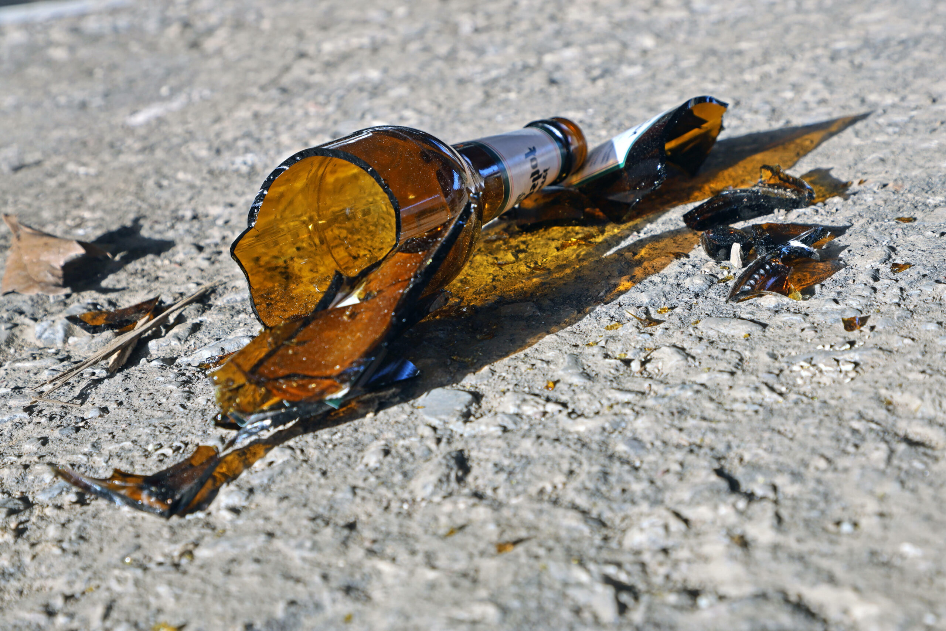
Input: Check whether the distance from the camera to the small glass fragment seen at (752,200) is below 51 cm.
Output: Yes
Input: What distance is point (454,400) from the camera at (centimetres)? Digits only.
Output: 27.3
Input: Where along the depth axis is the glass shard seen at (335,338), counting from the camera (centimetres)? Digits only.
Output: 27.0
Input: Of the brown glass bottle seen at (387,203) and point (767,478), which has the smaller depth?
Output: point (767,478)
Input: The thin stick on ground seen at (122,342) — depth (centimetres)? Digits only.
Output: 32.3
